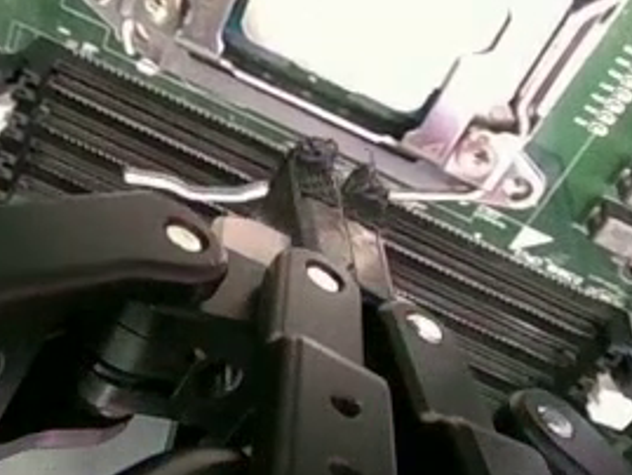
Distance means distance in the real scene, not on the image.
- How far does the point at (74, 320) sit from the point at (8, 377)? Roughly is fine.
- Around 1 centimeter.
- between the point at (466, 102) and the point at (372, 316) which is further from camera
- My answer is the point at (466, 102).
- The point at (15, 306) or the point at (630, 123): which one is nearer the camera?
- I'd say the point at (15, 306).
- depth from camera for the point at (8, 377)
Roughly is fine.
- It's about 9 centimeters away.
- camera to the point at (74, 320) distance pls
Roughly is fine.
- It's roughly 10 centimeters from the lens.
- Find the depth of the point at (45, 146). Roughly is fine.
- Roughly 20 centimeters.
- How far does the point at (45, 146) sit from the point at (372, 316)? Roughly is fine.
- Around 10 centimeters.
